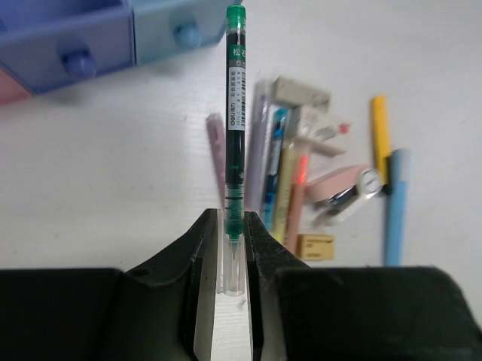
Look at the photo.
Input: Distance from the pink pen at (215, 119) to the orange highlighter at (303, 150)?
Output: Roughly 3.3 inches.
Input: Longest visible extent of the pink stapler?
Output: Roughly 2.3 inches.
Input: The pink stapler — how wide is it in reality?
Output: Roughly 1.6 inches.
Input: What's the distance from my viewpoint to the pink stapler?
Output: Roughly 10.2 inches.
